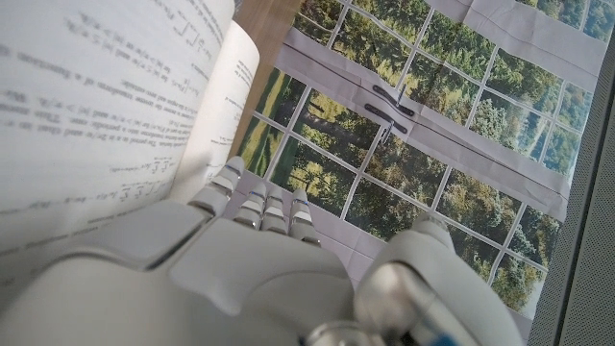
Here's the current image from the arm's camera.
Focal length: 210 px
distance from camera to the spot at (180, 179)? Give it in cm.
16.9 cm
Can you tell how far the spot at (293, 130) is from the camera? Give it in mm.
502 mm
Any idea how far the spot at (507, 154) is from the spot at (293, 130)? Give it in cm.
53.6 cm
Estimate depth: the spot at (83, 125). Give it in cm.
8.1 cm
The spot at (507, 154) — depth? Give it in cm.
53.4 cm
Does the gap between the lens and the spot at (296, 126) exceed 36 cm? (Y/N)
Y
